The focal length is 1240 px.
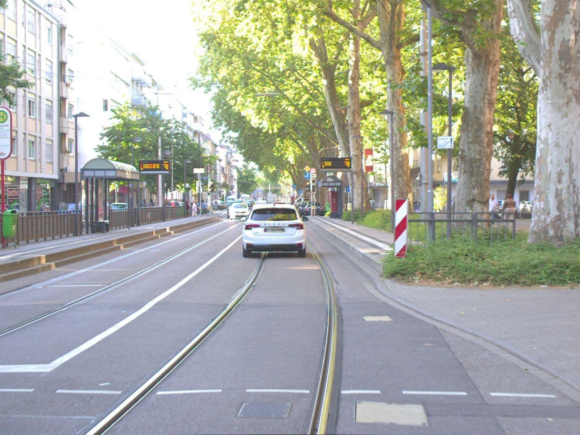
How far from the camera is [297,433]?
8.20 meters

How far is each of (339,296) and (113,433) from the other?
11731 mm

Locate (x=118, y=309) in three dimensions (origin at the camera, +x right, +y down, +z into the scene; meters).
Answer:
(-2.40, 1.28, 17.38)

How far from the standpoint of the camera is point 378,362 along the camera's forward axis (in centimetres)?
1171

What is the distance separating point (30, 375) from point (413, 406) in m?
3.50

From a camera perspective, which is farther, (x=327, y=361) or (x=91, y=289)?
(x=91, y=289)

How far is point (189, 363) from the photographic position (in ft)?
38.7

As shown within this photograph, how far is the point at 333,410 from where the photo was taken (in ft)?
30.4

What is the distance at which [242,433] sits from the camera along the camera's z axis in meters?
8.09

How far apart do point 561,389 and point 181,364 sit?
11.7 ft

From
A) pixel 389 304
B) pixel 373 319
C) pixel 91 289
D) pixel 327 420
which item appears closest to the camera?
pixel 327 420

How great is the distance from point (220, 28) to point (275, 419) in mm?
62793

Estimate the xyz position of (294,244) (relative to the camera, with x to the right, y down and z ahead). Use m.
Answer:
(0.11, 0.69, 32.35)

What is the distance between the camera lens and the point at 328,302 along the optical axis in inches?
733

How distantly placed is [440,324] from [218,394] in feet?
20.1

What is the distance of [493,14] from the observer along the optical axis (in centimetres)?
3036

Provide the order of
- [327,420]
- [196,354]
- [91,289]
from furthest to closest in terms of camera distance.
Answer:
[91,289]
[196,354]
[327,420]

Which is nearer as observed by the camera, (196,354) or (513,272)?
(196,354)

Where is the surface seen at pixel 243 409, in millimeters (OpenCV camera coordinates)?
(-338, 1382, 8983)

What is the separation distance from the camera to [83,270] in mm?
27212

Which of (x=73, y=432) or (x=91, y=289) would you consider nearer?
(x=73, y=432)

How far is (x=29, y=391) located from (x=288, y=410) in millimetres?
2213

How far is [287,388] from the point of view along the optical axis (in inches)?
396
